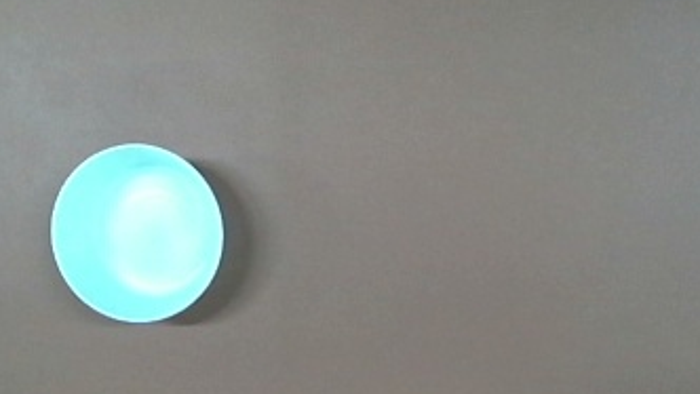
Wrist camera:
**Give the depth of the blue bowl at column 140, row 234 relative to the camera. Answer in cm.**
59.1 centimeters from the camera.

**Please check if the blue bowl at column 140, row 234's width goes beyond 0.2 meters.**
No

